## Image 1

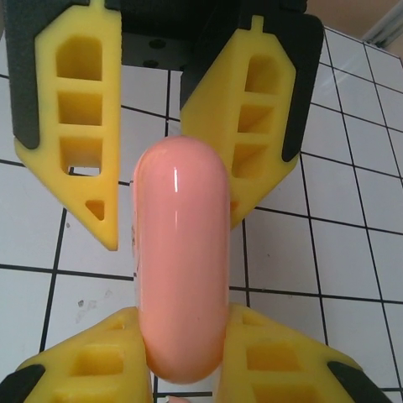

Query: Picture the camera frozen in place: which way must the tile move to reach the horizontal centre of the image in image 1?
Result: Right
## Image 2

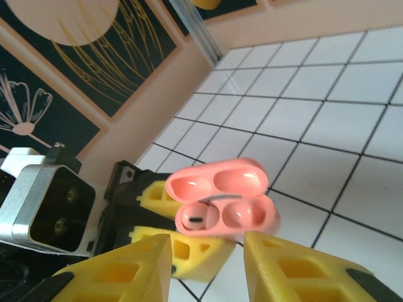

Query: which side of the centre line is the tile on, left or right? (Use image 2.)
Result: Right
